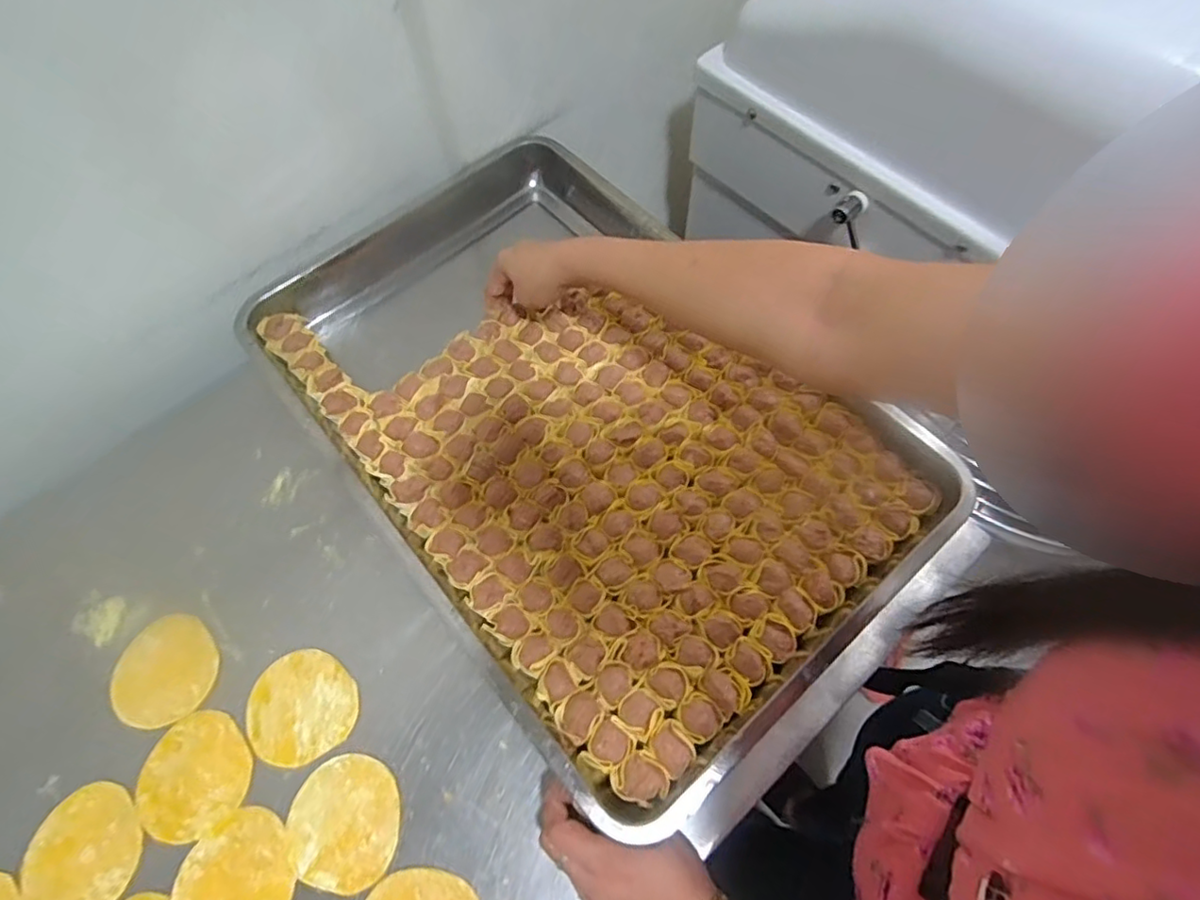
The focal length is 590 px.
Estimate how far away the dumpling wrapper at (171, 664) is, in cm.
48.0
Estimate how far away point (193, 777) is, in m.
0.447
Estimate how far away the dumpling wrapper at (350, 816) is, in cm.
43.3
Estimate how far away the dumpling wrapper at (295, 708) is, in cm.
46.9
